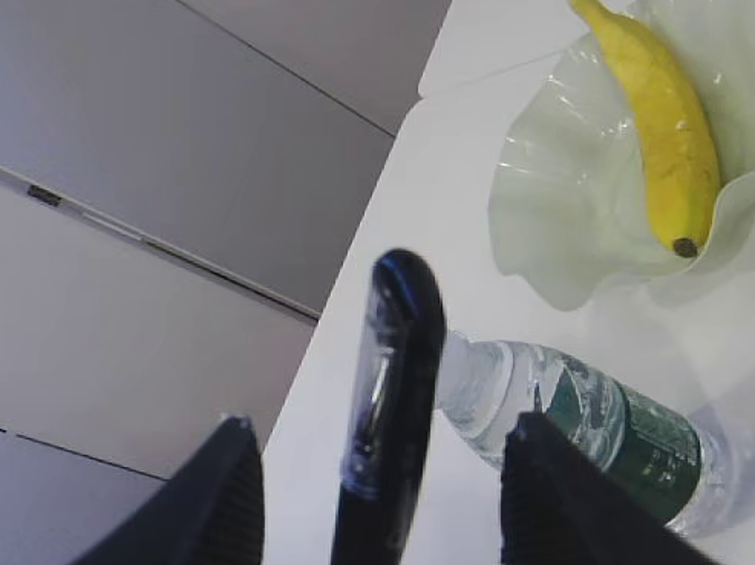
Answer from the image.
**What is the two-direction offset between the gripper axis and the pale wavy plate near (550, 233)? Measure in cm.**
12.5 centimeters to the right, 11.1 centimeters down

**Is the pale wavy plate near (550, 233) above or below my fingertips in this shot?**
above

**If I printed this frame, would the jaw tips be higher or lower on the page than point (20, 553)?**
higher

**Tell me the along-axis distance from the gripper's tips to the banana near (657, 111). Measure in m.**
0.367 meters

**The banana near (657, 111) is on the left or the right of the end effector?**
right

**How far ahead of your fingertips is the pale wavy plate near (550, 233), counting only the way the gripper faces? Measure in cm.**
37.7 centimeters

